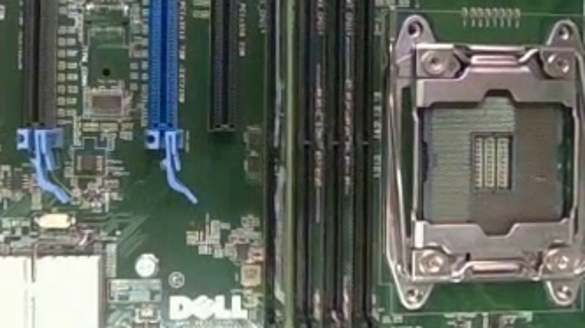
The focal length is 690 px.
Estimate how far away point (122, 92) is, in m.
0.24
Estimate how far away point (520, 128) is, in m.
0.25
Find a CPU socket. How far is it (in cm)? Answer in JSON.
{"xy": [492, 183], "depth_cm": 24.6}
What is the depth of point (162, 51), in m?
0.23
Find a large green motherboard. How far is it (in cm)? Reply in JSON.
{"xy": [160, 288], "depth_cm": 23.7}
